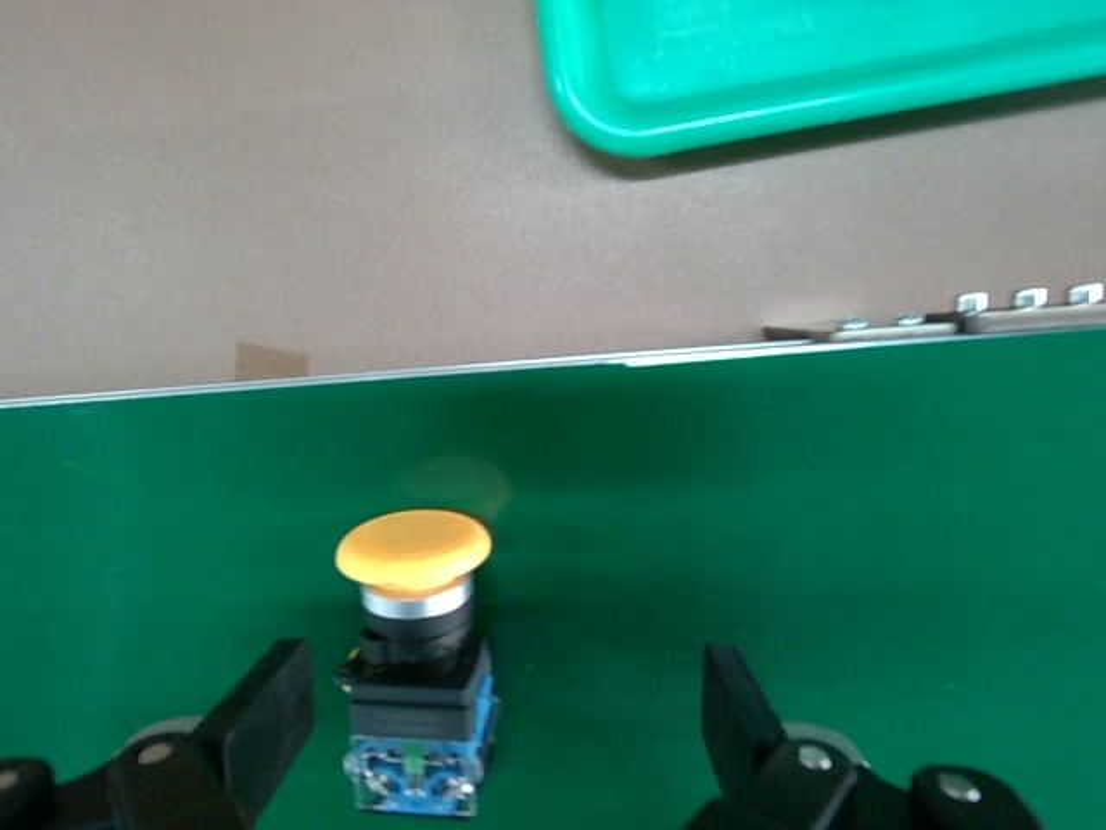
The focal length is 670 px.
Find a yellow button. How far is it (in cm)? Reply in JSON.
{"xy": [412, 552], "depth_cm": 17.1}
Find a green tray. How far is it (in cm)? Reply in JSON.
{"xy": [650, 78], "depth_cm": 23.0}
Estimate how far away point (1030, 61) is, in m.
0.201
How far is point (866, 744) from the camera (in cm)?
19.0
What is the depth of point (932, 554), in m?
0.181
